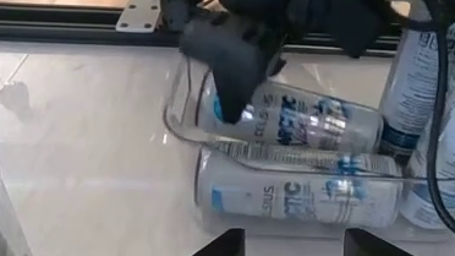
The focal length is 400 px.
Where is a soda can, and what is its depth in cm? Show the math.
Pixel: (292, 118)
Opposite edges: (199, 104), (382, 124)
Size in the image = √((382 − 199)² + (124 − 104)²) = 184 px
True size ≈ 14.6 cm
Depth = focal length × true size ÷ size in the image = 400 × 14.6 ÷ 184 = 31.7 cm
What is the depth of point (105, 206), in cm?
34.4
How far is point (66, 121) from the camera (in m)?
0.418
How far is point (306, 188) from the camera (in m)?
0.294
